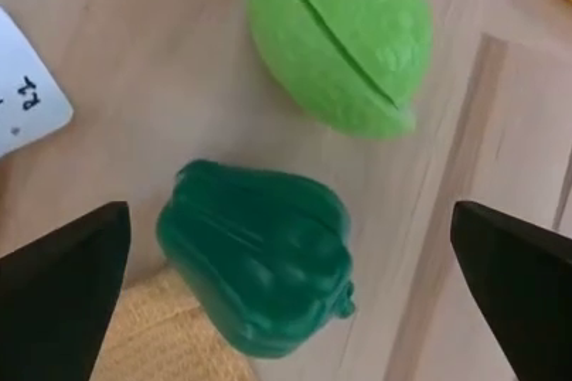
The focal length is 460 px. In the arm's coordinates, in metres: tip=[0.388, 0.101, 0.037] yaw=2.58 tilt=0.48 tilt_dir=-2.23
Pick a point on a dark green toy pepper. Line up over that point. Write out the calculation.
Dark green toy pepper: pixel (252, 228)
Going straight down, the gripper lands at: (300, 219)
Gap right in the picture ≈ -0.012 m
Gap up in the picture ≈ -0.002 m
Picture right, in the arm's axes = (cos(yaw), sin(yaw)) = (cos(2.58), sin(2.58)) = (-0.846, 0.533)
Picture up, in the arm's axes = (-sin(yaw), cos(yaw)) = (-0.533, -0.846)
Move = gap right × picture right + gap up × picture up = -0.012 × (-0.846, 0.533) + (-0.002) × (-0.533, -0.846) = (0.011, -0.005) m
Target = tip + move = (0.388, 0.101) + (0.011, -0.005) = (0.399, 0.096) m
Distance to move = √(0.011² + (-0.005)²) = 0.012 m
Lined up already (within 0.02 m)? 0.012 < 0.02, so yes
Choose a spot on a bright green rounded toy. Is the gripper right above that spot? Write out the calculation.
Bright green rounded toy: pixel (337, 3)
Going straight down, the gripper lands at: (300, 219)
Gap right in the picture ≈ 0.008 m
Gap up in the picture ≈ 0.052 m
Picture right, in the arm's axes = (cos(yaw), sin(yaw)) = (cos(2.58), sin(2.58)) = (-0.846, 0.533)
Picture up, in the arm's axes = (-sin(yaw), cos(yaw)) = (-0.533, -0.846)
Move = gap right × picture right + gap up × picture up = 0.008 × (-0.846, 0.533) + 0.052 × (-0.533, -0.846) = (-0.034, -0.040) m
Target = tip + move = (0.388, 0.101) + (-0.034, -0.040) = (0.354, 0.061) m
Distance to move = √((-0.034)² + (-0.040)²) = 0.052 m
Lined up (within 0.02 m)? 0.052 ≥ 0.02, so no
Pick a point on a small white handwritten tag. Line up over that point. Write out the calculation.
Small white handwritten tag: pixel (0, 101)
Going straight down, the gripper lands at: (300, 219)
Gap right in the picture ≈ -0.092 m
Gap up in the picture ≈ 0.035 m
Picture right, in the arm's axes = (cos(yaw), sin(yaw)) = (cos(2.58), sin(2.58)) = (-0.846, 0.533)
Picture up, in the arm's axes = (-sin(yaw), cos(yaw)) = (-0.533, -0.846)
Move = gap right × picture right + gap up × picture up = -0.092 × (-0.846, 0.533) + 0.035 × (-0.533, -0.846) = (0.059, -0.079) m
Target = tip + move = (0.388, 0.101) + (0.059, -0.079) = (0.447, 0.022) m
Distance to move = √(0.059² + (-0.079)²) = 0.099 m
Lined up already (within 0.02 m)? 0.099 ≥ 0.02, so no
